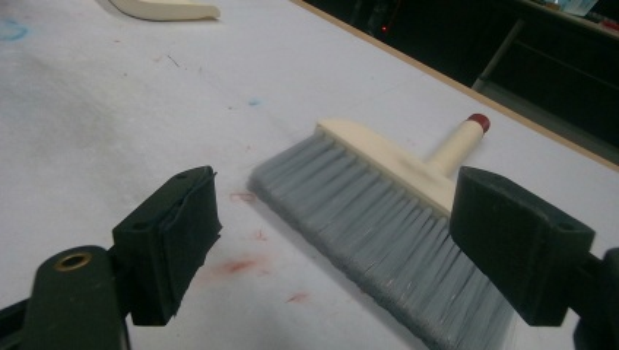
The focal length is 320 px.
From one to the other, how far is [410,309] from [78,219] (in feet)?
0.528

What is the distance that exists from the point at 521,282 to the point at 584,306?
1.1 centimetres

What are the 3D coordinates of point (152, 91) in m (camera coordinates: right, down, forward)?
(-0.117, -0.063, 0.237)

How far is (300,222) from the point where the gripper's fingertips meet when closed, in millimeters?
63

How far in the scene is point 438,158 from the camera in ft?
0.780

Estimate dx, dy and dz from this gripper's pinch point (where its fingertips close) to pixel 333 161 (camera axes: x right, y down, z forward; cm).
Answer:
(0.7, -1.5, 9.4)

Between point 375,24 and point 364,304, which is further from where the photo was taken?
point 375,24

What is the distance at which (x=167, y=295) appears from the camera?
69 mm

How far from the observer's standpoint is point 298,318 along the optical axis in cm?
14.0

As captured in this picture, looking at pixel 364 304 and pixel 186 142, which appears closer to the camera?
pixel 364 304

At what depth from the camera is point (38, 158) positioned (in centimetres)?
16.7

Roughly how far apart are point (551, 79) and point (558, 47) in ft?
0.423

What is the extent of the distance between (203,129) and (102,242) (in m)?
0.102

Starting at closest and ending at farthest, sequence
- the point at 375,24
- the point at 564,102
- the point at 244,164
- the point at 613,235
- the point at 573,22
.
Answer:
the point at 244,164 → the point at 613,235 → the point at 573,22 → the point at 564,102 → the point at 375,24

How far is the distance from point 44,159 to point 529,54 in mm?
1691

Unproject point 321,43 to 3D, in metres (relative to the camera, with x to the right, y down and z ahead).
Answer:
(0.017, -0.171, 0.411)

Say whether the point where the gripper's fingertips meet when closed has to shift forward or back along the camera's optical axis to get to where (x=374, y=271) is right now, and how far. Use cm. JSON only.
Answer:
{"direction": "forward", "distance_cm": 4.4}

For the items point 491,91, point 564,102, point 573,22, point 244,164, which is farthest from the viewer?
point 491,91

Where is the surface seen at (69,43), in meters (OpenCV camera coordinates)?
(-0.195, -0.107, 0.256)

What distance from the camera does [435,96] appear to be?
37.3 cm

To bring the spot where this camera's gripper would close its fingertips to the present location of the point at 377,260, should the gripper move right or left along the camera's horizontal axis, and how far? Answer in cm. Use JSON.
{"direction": "right", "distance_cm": 2.6}

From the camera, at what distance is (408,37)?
72.30 inches

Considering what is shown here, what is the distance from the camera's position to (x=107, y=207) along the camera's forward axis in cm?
15.6

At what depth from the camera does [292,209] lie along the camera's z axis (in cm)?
17.3

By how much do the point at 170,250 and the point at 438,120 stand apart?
1.036 feet

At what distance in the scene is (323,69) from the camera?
13.77 inches

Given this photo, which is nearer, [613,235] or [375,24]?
[613,235]
